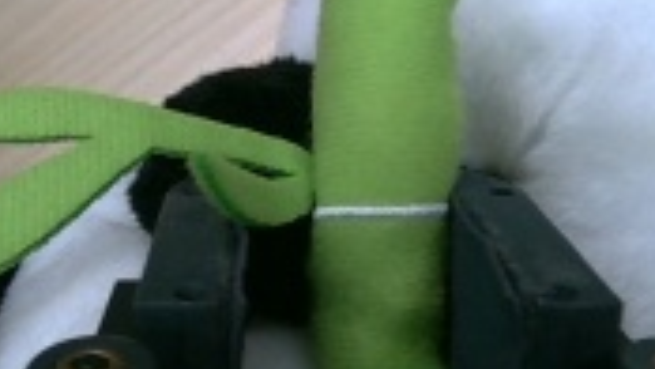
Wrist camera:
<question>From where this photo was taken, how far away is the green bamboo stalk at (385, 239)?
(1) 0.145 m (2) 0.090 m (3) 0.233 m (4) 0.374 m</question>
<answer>2</answer>
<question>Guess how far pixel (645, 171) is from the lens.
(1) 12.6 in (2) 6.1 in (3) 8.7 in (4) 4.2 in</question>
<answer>4</answer>
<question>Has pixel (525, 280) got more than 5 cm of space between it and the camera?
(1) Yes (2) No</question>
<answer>1</answer>
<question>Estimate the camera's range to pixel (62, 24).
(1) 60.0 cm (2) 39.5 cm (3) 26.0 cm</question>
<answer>3</answer>
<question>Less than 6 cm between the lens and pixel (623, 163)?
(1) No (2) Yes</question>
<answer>1</answer>
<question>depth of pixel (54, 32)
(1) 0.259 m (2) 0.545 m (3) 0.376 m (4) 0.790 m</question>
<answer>1</answer>
